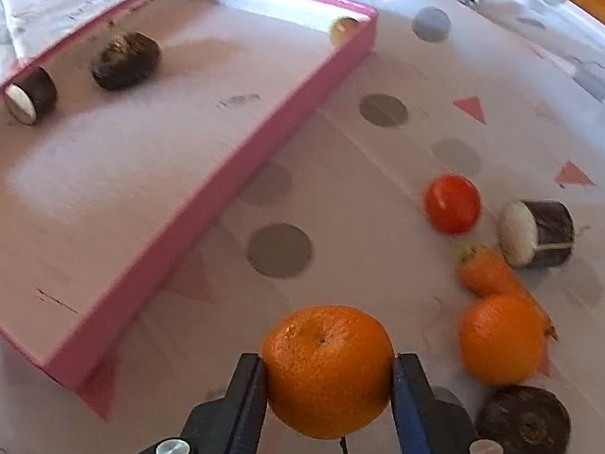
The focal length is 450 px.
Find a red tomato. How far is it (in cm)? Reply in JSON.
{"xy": [452, 204], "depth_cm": 21.1}
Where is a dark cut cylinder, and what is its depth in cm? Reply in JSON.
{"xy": [539, 233], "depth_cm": 19.3}
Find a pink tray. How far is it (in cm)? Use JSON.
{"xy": [221, 169], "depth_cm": 18.9}
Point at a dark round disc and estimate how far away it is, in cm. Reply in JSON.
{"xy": [522, 421], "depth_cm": 15.4}
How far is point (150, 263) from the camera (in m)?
0.17
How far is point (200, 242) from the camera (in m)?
0.20
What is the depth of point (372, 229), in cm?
21.9
